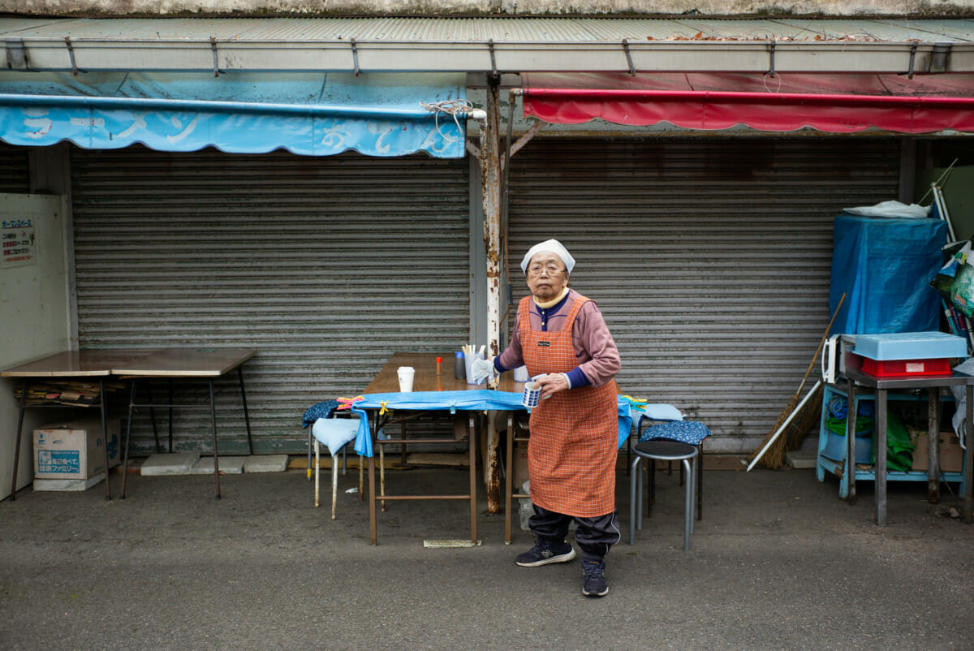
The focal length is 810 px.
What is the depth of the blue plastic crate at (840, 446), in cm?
643.4
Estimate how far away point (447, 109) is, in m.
5.04
